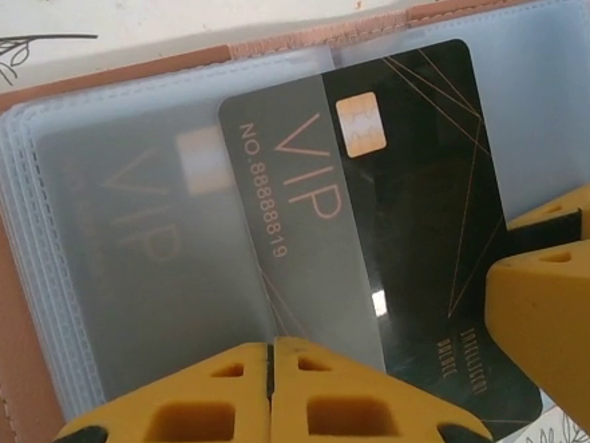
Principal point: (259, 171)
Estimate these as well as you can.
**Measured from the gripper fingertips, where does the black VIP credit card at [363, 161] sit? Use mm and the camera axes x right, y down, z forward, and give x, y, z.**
17, -37, 6

